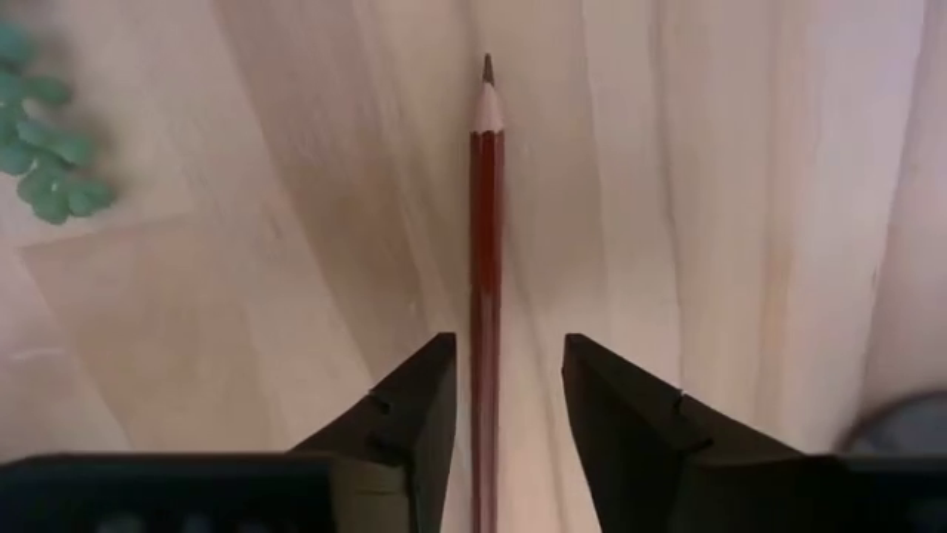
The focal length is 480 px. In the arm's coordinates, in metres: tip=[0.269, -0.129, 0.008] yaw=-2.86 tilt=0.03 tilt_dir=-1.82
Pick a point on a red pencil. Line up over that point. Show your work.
Red pencil: pixel (484, 252)
Going straight down, the gripper lands at: (507, 318)
Offset right in the picture ≈ -0.006 m
Offset up in the picture ≈ 0.019 m
Picture right, in the arm's axes = (cos(yaw), sin(yaw)) = (cos(-2.86), sin(-2.86)) = (-0.961, -0.278)
Picture up, in the arm's axes = (-sin(yaw), cos(yaw)) = (0.278, -0.961)
Move = offset right × picture right + offset up × picture up = -0.006 × (-0.961, -0.278) + 0.019 × (0.278, -0.961) = (0.011, -0.017) m
Target = tip + move = (0.269, -0.129) + (0.011, -0.017) = (0.280, -0.146) m
Distance to move = √(0.011² + (-0.017)²) = 0.02025 m
Lined up to begin with (within 0.02 m)? 0.02025 ≥ 0.02, so no
